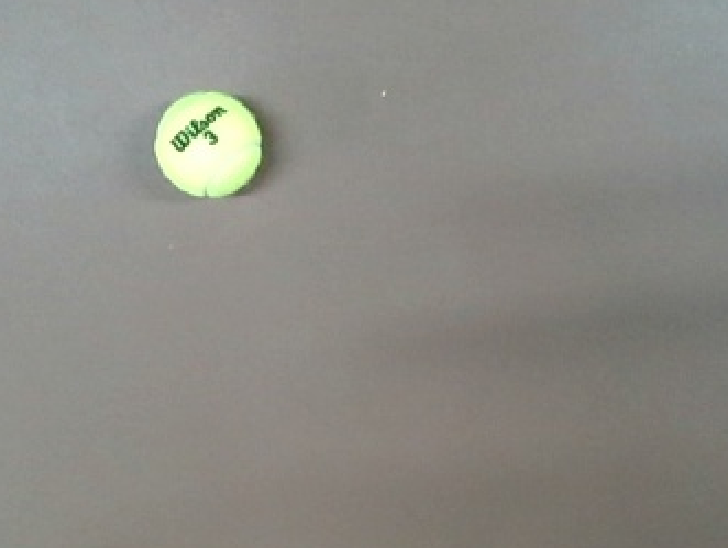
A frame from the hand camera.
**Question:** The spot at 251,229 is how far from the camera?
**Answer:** 60.4 centimeters

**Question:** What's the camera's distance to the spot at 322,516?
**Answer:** 64.1 centimeters

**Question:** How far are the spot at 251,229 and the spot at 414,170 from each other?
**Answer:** 12.2 centimeters

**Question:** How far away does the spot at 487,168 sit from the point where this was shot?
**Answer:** 60.5 centimeters

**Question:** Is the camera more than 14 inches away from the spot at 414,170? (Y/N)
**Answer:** Y

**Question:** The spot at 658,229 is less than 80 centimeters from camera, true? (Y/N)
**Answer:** Y

